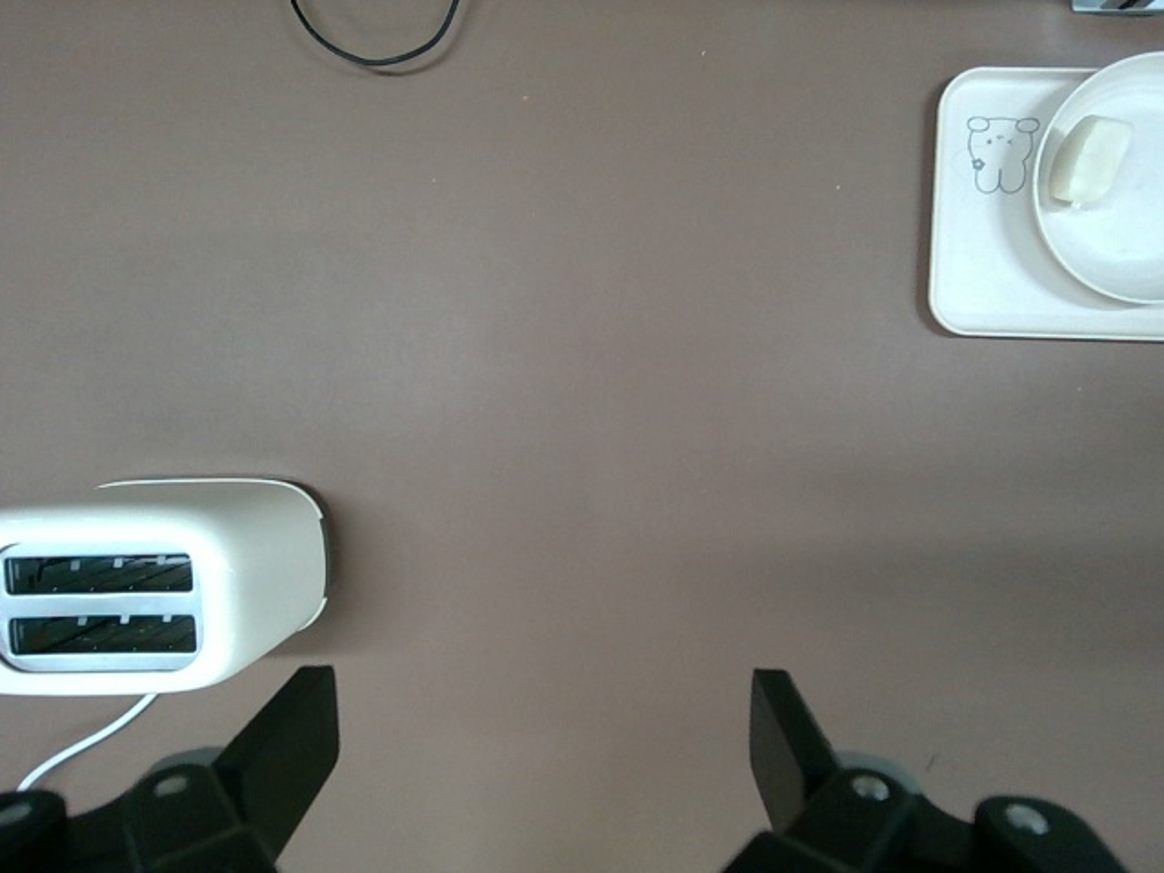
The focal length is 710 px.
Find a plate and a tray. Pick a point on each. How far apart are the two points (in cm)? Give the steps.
Plate: at (1110, 240), depth ≈ 59.0 cm
Tray: at (995, 280), depth ≈ 59.6 cm
Difference in the image plane ≈ 9.9 cm
Depth difference = 59.6 - 59.0 = 0.6 cm
Distance = sqrt(difference in the image plane^2 + depth difference^2) = sqrt(9.9^2 + 0.6^2) = 9.9 cm
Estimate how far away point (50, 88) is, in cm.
60.5
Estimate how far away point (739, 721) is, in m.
0.625
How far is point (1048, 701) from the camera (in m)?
0.618
